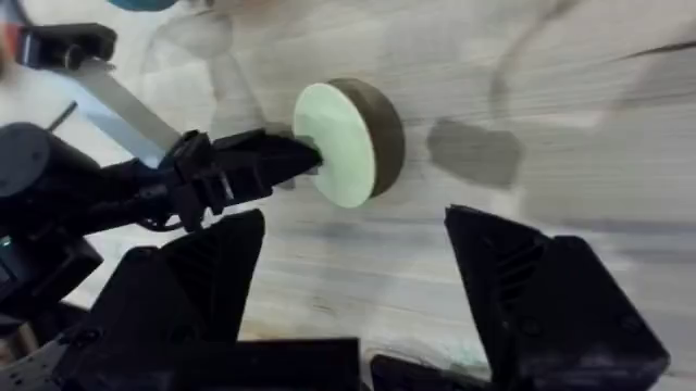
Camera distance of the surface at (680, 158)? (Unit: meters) 0.250 m
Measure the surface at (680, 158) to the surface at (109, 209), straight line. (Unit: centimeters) 42.6 cm
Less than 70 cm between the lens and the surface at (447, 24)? Yes
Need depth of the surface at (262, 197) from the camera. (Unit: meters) 0.344 m
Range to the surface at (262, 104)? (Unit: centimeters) 41.2 cm
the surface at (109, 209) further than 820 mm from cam No
